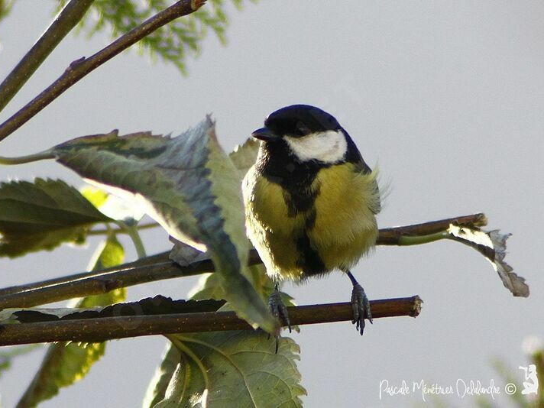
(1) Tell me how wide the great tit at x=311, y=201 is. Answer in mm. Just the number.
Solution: 53
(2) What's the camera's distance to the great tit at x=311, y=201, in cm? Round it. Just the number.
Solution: 48
